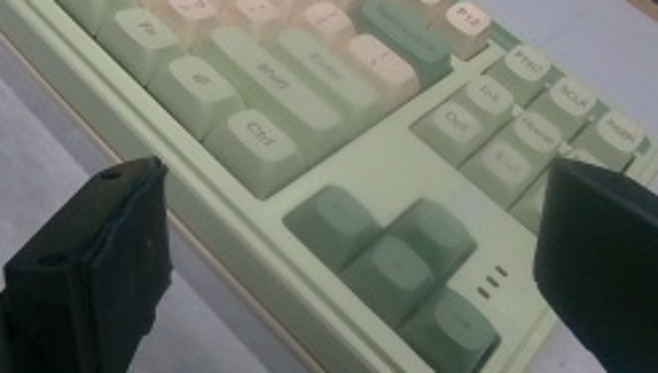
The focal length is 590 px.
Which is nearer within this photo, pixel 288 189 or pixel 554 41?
pixel 288 189

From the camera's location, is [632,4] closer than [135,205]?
No

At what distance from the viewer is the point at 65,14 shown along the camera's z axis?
0.550 feet

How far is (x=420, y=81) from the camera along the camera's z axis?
0.192 meters

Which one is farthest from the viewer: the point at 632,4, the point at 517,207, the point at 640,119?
the point at 632,4

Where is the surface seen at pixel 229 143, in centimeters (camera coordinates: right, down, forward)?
(-2.6, -1.1, 14.9)

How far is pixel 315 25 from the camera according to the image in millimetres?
189

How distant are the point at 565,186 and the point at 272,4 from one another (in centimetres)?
13.0

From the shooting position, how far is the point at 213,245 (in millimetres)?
148

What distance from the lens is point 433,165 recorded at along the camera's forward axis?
17.4cm

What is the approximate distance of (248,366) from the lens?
0.463 feet

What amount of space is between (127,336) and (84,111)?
10.1 centimetres

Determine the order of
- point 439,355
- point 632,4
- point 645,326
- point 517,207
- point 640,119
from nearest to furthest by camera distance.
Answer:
point 645,326, point 439,355, point 517,207, point 640,119, point 632,4

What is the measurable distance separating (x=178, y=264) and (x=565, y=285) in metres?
0.096

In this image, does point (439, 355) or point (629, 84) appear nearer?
point (439, 355)

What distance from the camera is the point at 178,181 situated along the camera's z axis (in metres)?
0.147

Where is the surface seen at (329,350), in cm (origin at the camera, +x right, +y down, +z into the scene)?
(0.0, 3.8, 13.6)

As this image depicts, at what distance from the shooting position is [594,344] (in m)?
0.088

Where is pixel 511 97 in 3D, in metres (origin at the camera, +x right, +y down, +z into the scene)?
(0.059, -0.029, 0.191)

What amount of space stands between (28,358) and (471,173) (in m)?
0.135

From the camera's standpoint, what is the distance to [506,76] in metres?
0.202

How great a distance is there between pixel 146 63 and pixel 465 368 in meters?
0.112

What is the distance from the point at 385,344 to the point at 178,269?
56 millimetres
